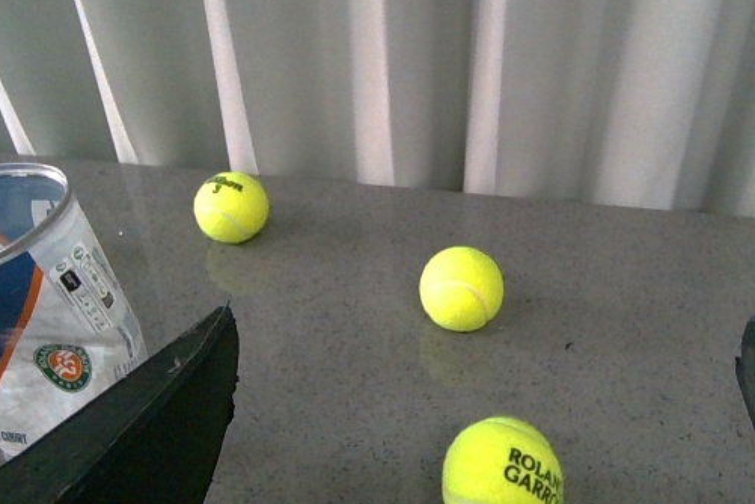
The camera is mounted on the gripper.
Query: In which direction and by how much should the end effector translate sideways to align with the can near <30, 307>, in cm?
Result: Left by 18.4 cm
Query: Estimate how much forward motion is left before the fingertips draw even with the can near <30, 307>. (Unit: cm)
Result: 12.4 cm
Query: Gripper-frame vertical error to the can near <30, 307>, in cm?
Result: Down by 10.4 cm
